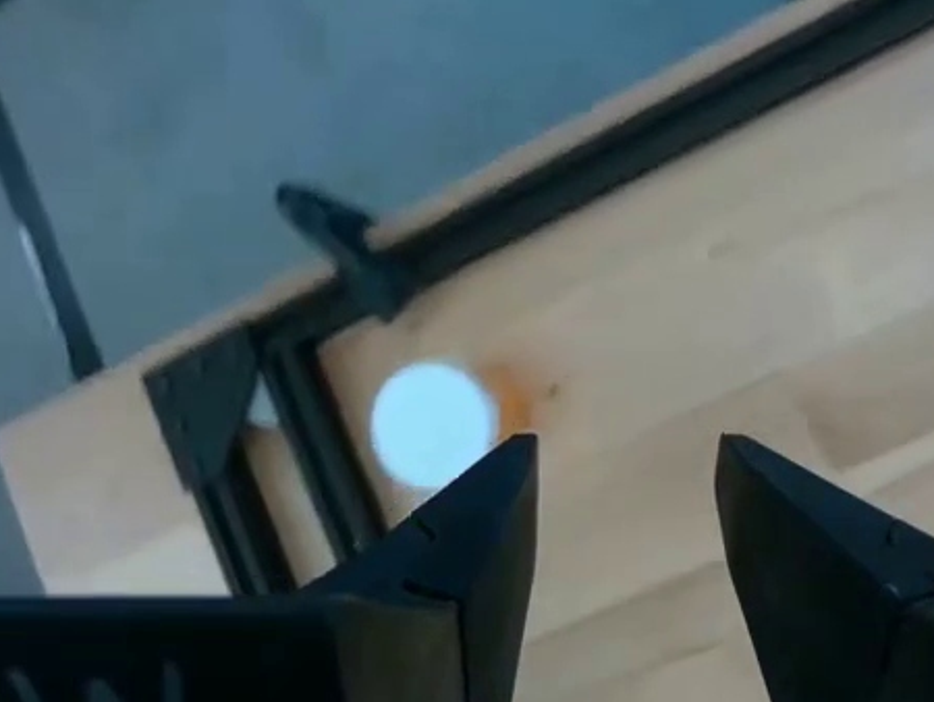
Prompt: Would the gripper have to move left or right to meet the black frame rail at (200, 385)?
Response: That's left.

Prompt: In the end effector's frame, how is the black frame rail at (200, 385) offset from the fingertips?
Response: Move 17.8 centimeters left, 6.0 centimeters down and 18.7 centimeters forward.

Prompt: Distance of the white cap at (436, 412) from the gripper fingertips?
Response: 14.0 centimeters, roughly.

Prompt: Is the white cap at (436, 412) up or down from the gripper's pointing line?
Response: In the end effector's frame, the vertical direction toward the white cap at (436, 412) is down.

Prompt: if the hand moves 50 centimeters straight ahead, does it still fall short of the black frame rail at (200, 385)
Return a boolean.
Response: False

